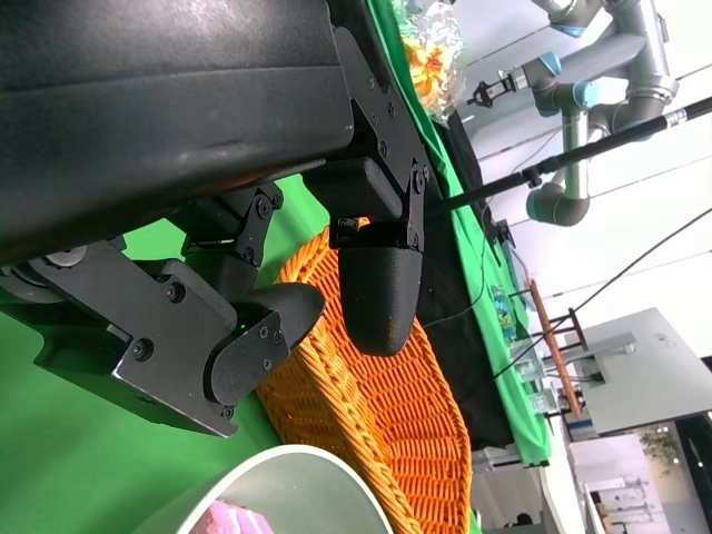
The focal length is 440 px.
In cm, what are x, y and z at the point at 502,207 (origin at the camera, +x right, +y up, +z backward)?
(59.9, 26.2, -189.0)

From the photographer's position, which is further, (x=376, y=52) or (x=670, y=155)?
(x=670, y=155)

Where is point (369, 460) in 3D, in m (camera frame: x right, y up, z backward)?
(0.004, -0.121, -0.274)

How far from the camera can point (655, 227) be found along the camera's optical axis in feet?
5.93

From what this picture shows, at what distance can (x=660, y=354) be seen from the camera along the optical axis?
1.36 meters

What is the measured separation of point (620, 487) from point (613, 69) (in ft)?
20.42

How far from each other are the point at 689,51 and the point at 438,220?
139.9cm

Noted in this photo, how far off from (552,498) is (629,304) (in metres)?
1.19

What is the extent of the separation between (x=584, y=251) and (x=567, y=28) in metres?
0.94

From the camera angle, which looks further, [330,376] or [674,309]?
[674,309]

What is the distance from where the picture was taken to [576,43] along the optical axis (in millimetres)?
1572

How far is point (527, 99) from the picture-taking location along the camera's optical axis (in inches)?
58.26

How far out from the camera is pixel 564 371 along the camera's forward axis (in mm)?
1131

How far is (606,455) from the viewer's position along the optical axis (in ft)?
18.62

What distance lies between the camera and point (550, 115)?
133.1 cm

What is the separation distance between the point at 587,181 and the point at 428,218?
0.76 meters

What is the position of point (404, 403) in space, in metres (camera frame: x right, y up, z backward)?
(0.042, -0.142, -0.459)

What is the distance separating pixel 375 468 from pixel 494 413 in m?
0.82

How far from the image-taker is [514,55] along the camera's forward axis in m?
1.62

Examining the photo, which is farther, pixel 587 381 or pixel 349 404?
pixel 587 381

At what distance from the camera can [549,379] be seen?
42.66 inches

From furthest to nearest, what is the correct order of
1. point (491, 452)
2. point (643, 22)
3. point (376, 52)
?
point (643, 22)
point (491, 452)
point (376, 52)

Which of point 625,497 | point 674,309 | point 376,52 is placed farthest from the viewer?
point 625,497
